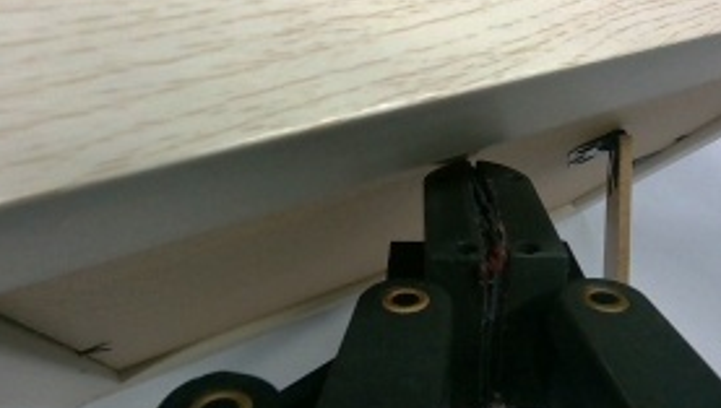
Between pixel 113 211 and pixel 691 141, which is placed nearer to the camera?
pixel 113 211

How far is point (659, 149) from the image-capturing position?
0.738 feet

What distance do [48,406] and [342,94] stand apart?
6.70 inches

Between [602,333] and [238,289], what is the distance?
0.133 meters

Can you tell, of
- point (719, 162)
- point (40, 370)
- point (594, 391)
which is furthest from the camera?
point (719, 162)

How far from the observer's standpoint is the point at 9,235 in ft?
0.213

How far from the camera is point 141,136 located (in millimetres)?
75

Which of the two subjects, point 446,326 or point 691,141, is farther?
point 691,141

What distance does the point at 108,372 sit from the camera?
19.1 centimetres

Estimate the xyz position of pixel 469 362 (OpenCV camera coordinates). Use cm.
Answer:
(1.6, 2.3, 8.2)

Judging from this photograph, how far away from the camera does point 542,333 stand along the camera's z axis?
0.078m

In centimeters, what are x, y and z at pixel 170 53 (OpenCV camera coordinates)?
(-2.6, -2.1, 8.0)

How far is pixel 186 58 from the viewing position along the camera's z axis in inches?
3.17

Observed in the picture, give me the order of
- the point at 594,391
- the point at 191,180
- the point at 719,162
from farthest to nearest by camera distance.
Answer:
the point at 719,162, the point at 191,180, the point at 594,391

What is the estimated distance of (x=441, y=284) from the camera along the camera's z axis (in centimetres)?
8.0

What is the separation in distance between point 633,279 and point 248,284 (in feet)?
0.631

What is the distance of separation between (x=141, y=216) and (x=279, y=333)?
0.564 ft

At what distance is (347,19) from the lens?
0.232 feet

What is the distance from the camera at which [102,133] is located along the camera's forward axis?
74 mm

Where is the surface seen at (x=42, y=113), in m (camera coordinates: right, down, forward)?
(-0.039, -0.011, 0.074)

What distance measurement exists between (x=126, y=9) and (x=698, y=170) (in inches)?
13.36

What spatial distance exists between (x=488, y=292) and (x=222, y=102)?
4.6 centimetres

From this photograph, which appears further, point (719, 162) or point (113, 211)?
point (719, 162)
